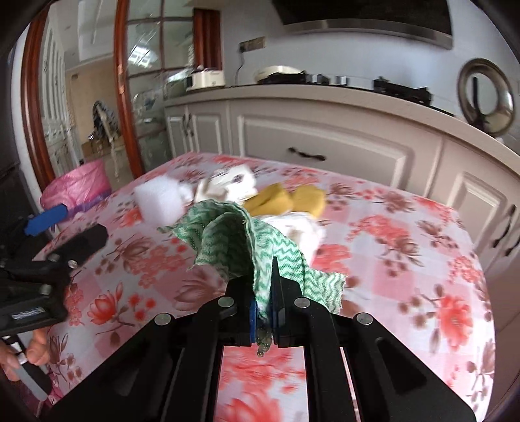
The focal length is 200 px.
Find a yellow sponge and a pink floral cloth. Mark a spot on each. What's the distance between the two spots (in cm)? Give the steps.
Yellow sponge: at (307, 198), depth ≈ 29.1 cm
Pink floral cloth: at (401, 248), depth ≈ 23.3 cm
Gap in the image plane ≈ 15.1 cm
Depth gap = 29.1 − 23.3 = 5.8 cm
Distance = √(gap in the image plane² + depth gap²) = √(15.1² + 5.8²) = 16.2 cm
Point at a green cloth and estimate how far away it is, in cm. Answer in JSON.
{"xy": [240, 245], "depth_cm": 11.2}
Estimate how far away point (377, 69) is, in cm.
66.0
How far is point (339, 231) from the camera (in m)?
0.272
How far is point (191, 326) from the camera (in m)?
0.062
